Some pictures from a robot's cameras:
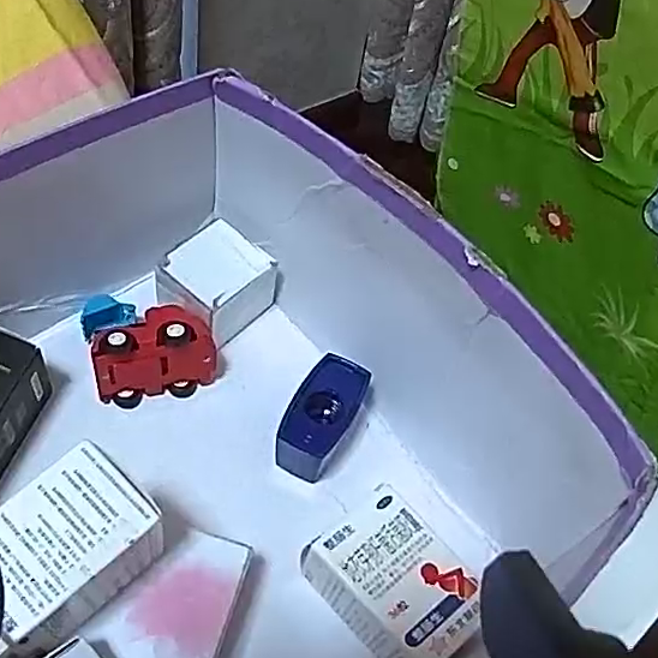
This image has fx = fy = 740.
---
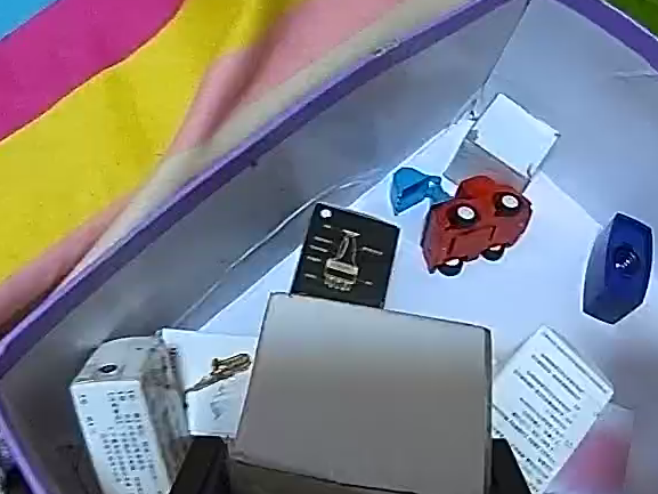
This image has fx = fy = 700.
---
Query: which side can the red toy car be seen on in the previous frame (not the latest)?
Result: Left
